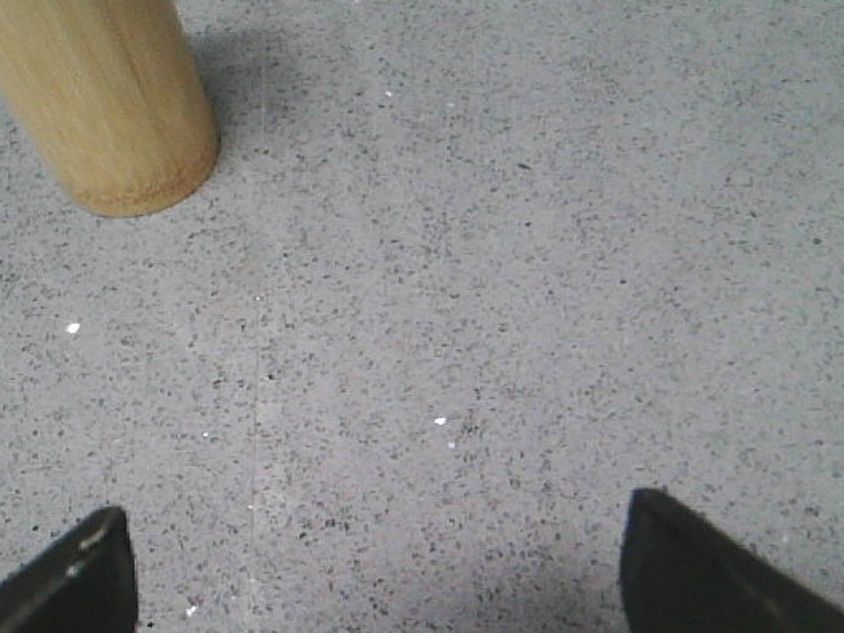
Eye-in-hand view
what's the in-plane offset to the bamboo cylinder from the tool tip's line
Measure in mm.
Answer: 107 left, 67 up
How far in front of the end effector tip, along its axis, is the bamboo cylinder in mm?
Answer: 204
